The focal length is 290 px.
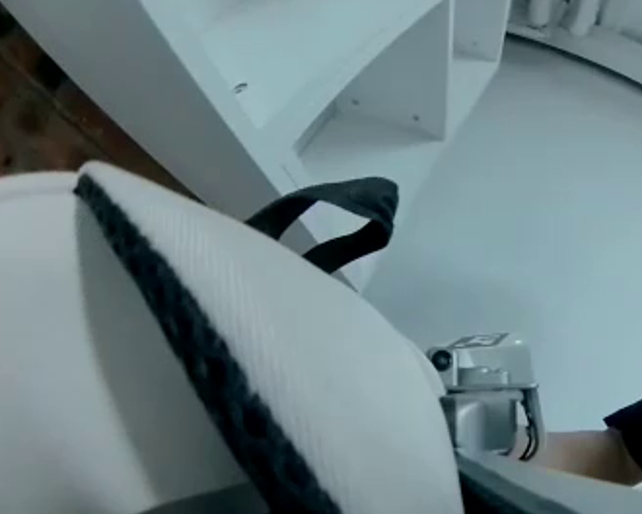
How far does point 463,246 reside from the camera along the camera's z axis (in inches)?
29.54

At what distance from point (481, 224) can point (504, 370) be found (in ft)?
2.276

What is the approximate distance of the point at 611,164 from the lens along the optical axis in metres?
0.689

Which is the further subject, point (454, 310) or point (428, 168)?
point (454, 310)

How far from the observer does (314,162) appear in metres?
0.565

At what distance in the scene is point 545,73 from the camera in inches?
37.71

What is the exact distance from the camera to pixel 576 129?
791mm

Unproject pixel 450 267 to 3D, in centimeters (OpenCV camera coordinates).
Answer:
(34.3, 2.3, 73.9)

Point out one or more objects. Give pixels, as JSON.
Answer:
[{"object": "black top handle", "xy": [325, 211]}]

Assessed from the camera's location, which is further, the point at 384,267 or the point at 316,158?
the point at 384,267

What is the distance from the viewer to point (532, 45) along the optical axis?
3.498 ft

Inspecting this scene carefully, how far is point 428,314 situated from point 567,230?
0.494 meters

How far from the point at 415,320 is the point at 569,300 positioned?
1.407ft

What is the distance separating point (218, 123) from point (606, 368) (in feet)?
2.921

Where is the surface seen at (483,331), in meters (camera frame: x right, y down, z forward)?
(0.398, 0.184, 0.636)

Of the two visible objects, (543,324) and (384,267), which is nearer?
(543,324)

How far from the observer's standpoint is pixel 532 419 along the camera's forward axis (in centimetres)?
15.0

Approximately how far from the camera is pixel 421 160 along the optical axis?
0.494m
